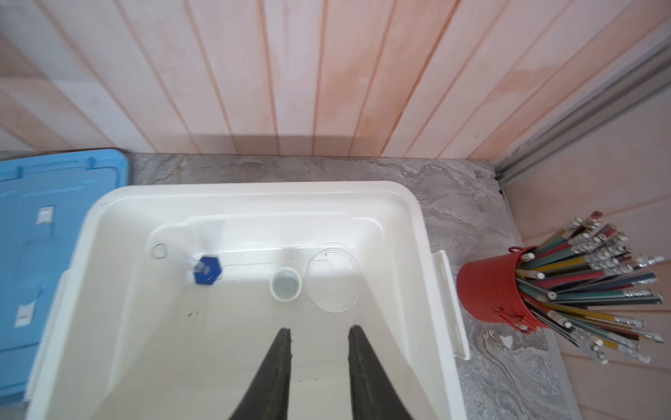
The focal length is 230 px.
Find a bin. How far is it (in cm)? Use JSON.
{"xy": [254, 189], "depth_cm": 24.1}
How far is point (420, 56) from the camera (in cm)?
29.4
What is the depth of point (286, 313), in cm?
35.6
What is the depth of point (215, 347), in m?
0.331
